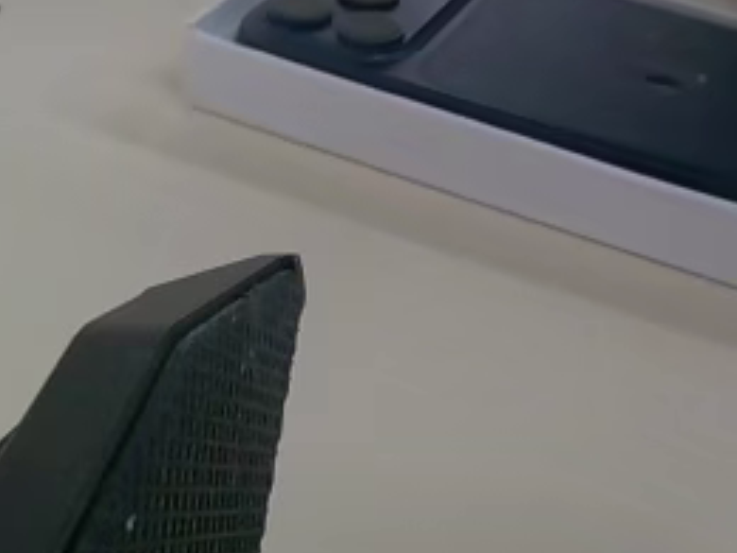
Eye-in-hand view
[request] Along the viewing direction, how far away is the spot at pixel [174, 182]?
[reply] 25.5 cm
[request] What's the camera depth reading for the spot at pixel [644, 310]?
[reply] 22.9 cm
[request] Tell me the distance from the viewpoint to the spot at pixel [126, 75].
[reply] 28.9 cm
